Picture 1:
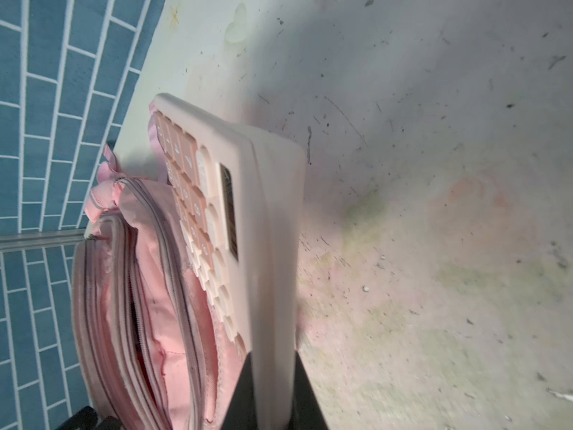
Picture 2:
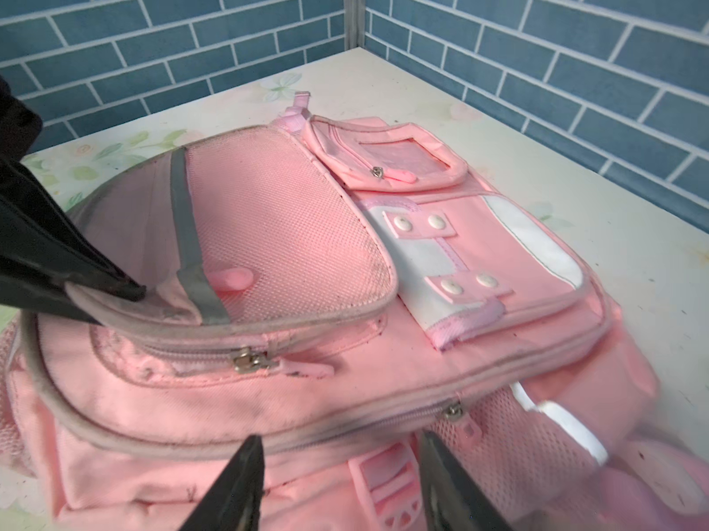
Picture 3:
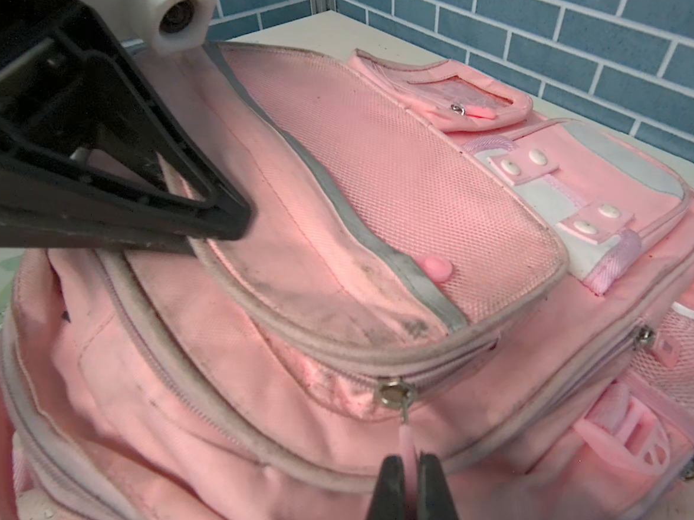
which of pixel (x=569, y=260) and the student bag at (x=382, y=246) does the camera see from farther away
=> pixel (x=569, y=260)
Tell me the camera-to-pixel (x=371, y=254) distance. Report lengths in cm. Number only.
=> 15.1
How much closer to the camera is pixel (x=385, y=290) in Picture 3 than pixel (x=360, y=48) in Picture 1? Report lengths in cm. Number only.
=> 3.5
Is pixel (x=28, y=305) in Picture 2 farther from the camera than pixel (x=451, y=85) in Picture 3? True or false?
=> False.
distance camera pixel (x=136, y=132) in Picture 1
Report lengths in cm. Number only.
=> 41.0
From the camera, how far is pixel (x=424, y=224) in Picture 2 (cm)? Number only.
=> 23.8
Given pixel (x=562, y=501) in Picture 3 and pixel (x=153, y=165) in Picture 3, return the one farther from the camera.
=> pixel (x=153, y=165) in Picture 3
